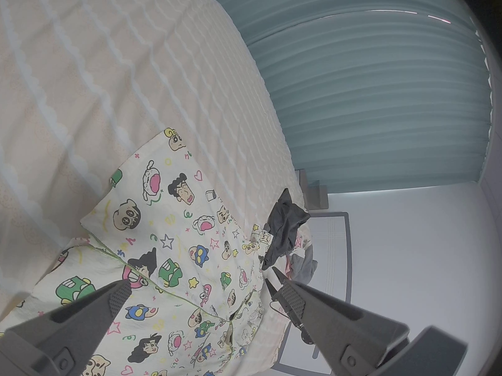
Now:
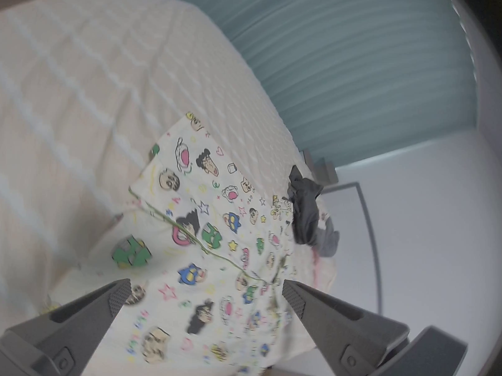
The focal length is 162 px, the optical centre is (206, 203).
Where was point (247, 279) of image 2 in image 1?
[202, 315]
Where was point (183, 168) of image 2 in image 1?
[150, 196]
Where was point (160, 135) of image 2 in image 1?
[128, 157]
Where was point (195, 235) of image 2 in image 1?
[148, 276]
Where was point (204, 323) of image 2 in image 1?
[148, 354]
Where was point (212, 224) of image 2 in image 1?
[173, 259]
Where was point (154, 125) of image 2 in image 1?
[124, 142]
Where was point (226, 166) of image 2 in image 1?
[203, 193]
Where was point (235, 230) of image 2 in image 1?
[201, 264]
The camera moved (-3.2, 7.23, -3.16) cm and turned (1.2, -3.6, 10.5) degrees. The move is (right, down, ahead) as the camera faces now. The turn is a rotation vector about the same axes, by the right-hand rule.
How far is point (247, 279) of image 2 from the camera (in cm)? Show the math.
In image 1: (202, 315)
Lens distortion: too large to triangulate
Estimated depth ~ 32.7 cm
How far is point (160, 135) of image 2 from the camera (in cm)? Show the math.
In image 1: (128, 157)
Lens distortion: too large to triangulate
Estimated depth ~ 25.9 cm
